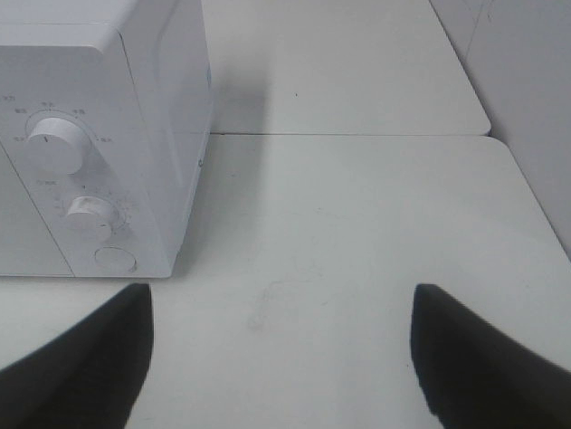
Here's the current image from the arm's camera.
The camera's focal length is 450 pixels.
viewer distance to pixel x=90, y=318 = 93 mm
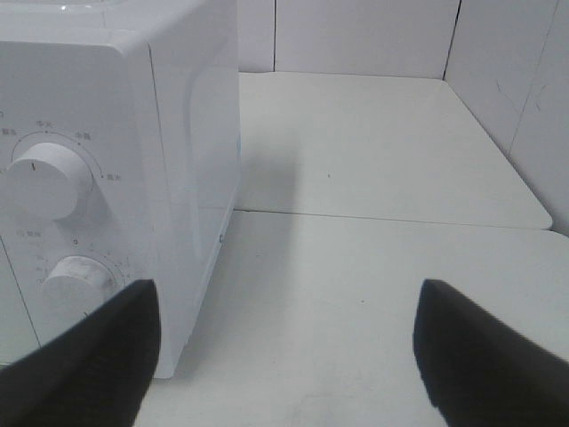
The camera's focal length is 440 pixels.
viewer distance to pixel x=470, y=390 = 92 mm
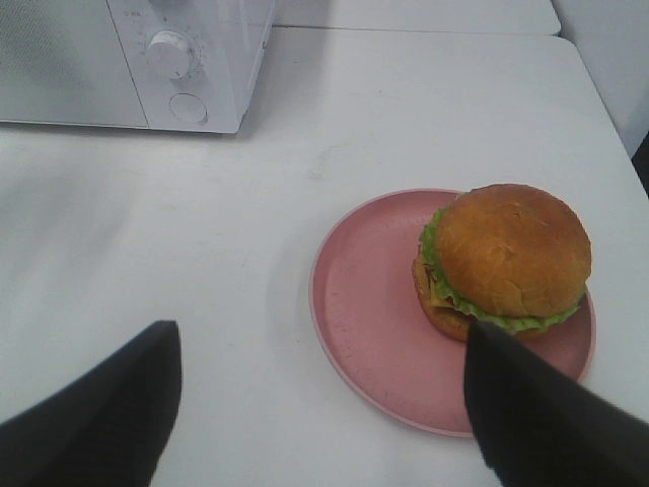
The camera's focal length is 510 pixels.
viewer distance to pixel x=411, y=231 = 442 mm
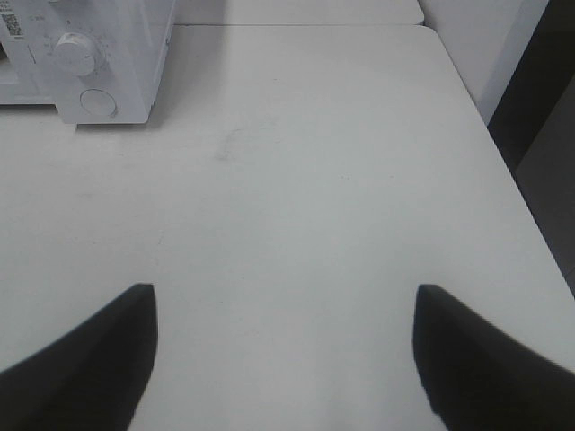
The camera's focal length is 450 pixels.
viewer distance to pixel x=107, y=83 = 465 mm
